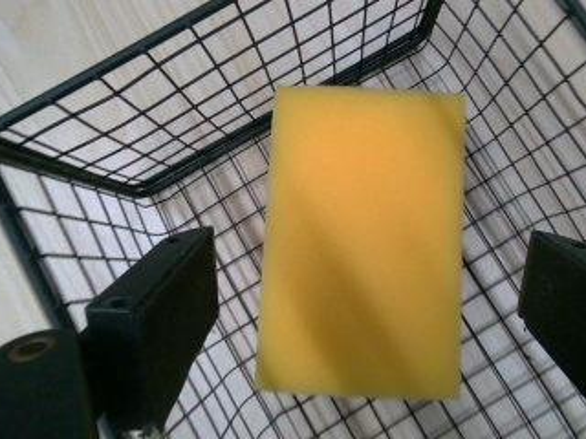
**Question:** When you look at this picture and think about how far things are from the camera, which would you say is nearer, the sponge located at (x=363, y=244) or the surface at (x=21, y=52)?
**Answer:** the sponge located at (x=363, y=244)

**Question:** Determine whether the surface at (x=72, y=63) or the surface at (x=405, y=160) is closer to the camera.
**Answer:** the surface at (x=405, y=160)

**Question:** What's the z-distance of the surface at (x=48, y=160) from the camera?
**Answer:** 0.124 metres

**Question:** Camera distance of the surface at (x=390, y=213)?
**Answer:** 0.136 metres

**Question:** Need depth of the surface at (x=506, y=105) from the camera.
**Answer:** 0.168 metres

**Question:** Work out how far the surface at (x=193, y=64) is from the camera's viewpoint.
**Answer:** 0.186 metres

